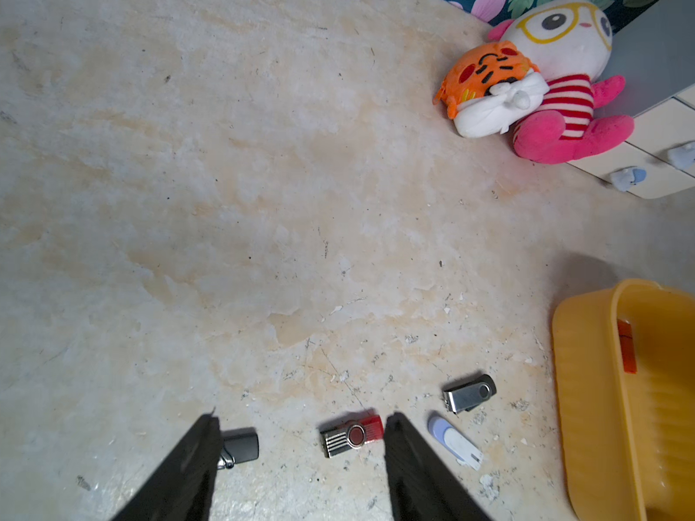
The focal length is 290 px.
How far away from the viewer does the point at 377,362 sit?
0.903ft

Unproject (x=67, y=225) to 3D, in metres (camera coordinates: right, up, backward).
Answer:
(-0.219, 0.026, -0.200)

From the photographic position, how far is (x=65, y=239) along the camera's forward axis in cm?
19.8

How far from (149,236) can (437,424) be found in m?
0.294

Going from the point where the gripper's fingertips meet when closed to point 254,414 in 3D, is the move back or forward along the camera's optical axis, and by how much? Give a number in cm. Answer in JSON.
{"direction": "forward", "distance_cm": 13.0}

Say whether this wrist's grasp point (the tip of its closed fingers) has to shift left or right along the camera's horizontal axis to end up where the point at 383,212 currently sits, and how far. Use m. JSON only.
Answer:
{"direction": "right", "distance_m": 0.048}

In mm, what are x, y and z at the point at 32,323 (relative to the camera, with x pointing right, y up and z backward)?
(-224, -42, -179)

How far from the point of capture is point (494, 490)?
11.60 inches

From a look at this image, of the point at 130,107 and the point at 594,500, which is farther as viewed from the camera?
the point at 594,500

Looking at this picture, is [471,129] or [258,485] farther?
[471,129]

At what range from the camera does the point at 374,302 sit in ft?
0.944

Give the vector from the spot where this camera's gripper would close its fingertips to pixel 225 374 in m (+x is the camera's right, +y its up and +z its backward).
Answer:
(-0.086, -0.035, -0.128)

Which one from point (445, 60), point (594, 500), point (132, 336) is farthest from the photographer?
point (445, 60)

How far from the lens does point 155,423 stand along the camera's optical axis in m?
0.197

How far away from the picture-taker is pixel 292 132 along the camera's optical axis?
295 millimetres

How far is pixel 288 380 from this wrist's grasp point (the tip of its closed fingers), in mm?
158

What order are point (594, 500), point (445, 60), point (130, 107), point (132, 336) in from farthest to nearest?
point (445, 60)
point (594, 500)
point (130, 107)
point (132, 336)

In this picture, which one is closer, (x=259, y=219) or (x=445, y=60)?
(x=259, y=219)

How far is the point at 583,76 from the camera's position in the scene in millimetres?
367

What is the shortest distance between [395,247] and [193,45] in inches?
11.00

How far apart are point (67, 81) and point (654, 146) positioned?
0.630m

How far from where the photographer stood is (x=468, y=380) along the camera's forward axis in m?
0.310

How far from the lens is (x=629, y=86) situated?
38.1cm

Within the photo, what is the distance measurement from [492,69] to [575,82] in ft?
0.332

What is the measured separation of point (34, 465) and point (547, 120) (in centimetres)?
53.5

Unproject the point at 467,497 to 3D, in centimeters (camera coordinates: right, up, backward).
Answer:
(2.6, -4.8, -6.8)

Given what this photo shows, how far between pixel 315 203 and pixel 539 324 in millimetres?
285
